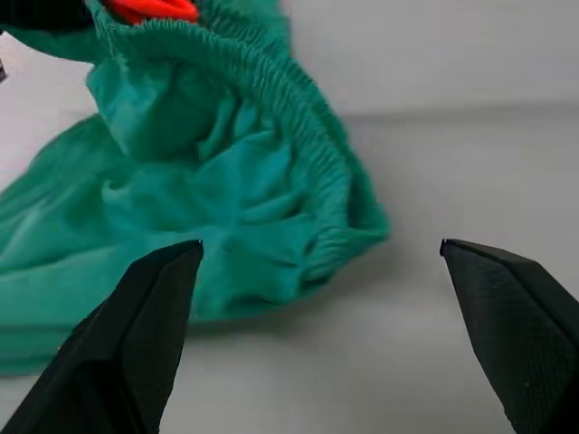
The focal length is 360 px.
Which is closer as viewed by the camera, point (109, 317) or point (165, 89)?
point (109, 317)

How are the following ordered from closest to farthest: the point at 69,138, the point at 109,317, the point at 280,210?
the point at 109,317 < the point at 280,210 < the point at 69,138

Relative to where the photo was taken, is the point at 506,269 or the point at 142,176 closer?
the point at 506,269

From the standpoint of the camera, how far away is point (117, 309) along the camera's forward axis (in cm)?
6.4

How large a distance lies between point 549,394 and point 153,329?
72mm

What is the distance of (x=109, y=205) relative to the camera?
0.616ft

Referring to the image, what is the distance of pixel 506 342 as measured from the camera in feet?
0.240

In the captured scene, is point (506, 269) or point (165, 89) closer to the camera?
point (506, 269)

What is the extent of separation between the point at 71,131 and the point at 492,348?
11.07 inches

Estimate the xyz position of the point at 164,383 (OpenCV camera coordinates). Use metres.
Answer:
(-0.025, 0.034, 0.072)

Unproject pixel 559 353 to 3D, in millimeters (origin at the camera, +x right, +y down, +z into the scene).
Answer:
(45, 23, 59)

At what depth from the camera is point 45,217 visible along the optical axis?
0.210 metres

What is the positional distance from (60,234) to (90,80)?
8.8 centimetres

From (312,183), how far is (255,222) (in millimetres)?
27

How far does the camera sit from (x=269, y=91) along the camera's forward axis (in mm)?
159

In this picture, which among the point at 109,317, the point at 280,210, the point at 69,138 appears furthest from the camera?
the point at 69,138

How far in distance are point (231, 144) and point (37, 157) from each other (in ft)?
0.545

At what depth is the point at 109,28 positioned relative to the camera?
0.165 metres

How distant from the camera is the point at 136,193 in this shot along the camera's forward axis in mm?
177

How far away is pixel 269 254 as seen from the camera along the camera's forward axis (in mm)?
128

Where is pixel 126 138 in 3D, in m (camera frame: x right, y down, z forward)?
(-0.081, -0.040, 0.181)

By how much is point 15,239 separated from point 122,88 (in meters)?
0.114

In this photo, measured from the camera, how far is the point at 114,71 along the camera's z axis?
17.8cm
